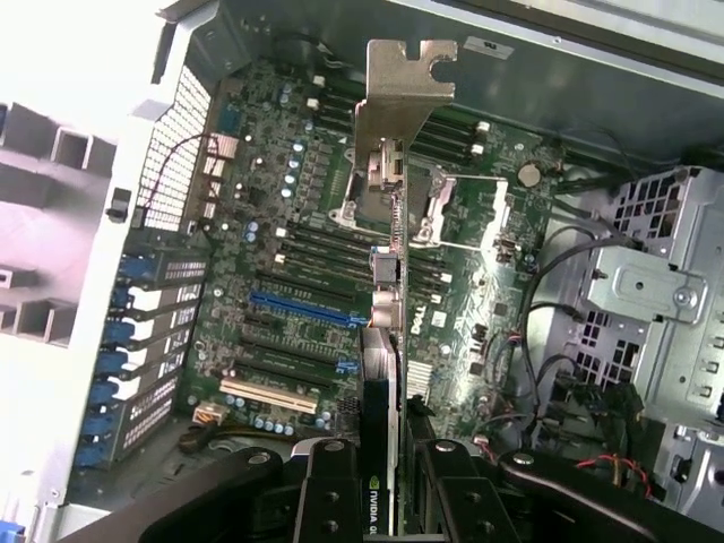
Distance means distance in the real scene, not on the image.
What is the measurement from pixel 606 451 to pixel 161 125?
1.249 ft

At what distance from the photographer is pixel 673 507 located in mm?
319

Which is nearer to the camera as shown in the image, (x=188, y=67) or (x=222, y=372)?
(x=188, y=67)

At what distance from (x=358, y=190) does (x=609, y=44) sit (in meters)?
0.211

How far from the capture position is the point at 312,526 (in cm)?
7.3

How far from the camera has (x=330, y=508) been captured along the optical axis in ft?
0.256

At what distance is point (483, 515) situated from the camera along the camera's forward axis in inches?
3.01

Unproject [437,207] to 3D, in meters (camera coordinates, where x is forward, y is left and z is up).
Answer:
(0.392, -0.067, 0.061)

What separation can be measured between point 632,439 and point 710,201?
0.612ft

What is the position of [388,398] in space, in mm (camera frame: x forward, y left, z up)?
(132, -8, -36)

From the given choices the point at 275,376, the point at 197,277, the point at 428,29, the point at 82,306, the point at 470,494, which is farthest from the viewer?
the point at 275,376

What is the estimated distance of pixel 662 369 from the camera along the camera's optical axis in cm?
33.0

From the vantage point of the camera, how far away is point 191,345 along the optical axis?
40.0 cm

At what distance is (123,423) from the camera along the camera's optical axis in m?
0.295

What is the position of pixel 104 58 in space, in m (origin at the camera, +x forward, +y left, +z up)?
(0.407, 0.237, 0.202)

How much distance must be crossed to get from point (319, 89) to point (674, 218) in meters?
0.301

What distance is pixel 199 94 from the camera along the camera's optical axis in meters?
0.326

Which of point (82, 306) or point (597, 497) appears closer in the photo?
point (597, 497)

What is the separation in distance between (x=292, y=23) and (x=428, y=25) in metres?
0.106

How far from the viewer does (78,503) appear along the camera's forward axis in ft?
0.836

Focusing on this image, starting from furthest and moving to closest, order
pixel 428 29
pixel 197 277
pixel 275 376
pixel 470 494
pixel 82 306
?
pixel 275 376, pixel 197 277, pixel 428 29, pixel 82 306, pixel 470 494

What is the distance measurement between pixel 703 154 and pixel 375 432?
1.221 ft

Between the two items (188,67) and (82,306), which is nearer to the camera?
(82,306)
